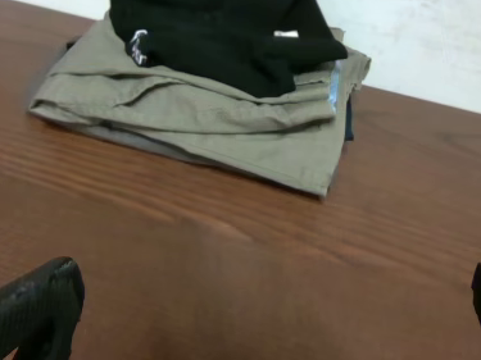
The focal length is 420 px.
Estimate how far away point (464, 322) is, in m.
0.296
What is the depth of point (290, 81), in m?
0.376
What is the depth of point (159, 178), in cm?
35.9
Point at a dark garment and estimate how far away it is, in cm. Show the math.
Pixel: (209, 13)
Endpoints: (109, 13), (343, 46)
Span in the image = √((343 − 109)² + (46 − 13)²) = 236 px
Actual span ≈ 24.0 cm
Depth = focal length × actual span ÷ span in the image = 420 × 24.0 ÷ 236 = 42.7 cm
